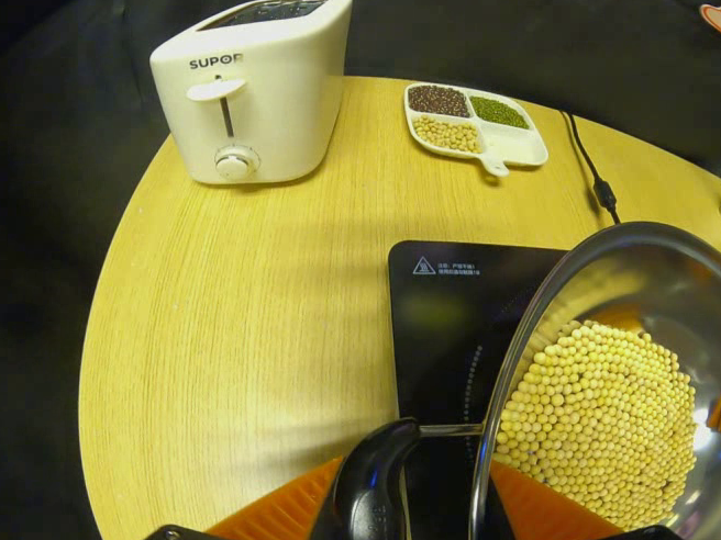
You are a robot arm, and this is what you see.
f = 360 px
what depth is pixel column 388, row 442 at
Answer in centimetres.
10.3

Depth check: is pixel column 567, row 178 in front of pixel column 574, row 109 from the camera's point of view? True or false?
true

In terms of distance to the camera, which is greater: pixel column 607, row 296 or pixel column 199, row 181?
pixel column 199, row 181

